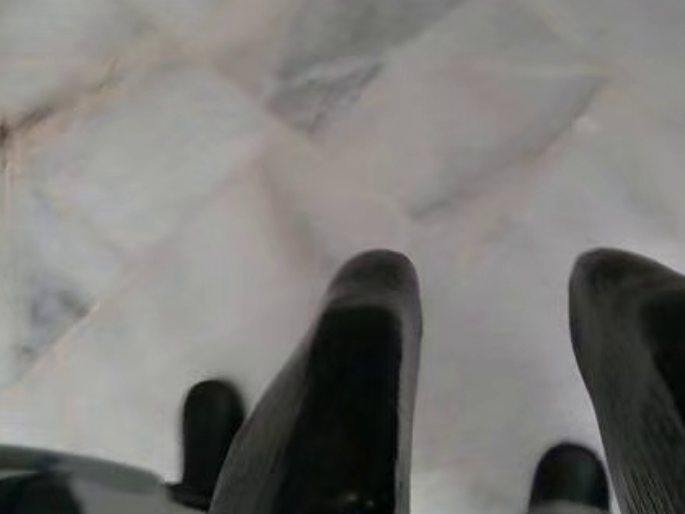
hey which is further back, the point at (566,180) or the point at (357,7)
Format: JSON
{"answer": "point at (357,7)"}
For this image, determine the depth of the point at (173,338). I need it in cm. Format: JSON
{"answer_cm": 74.4}
I need to know: is the point at (69,281) nearer the camera than the point at (499,234) is? Format: JSON
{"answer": false}
From this vantage point, how far off is the point at (424,465)? I need it in cm. Format: JSON
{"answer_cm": 64.3}
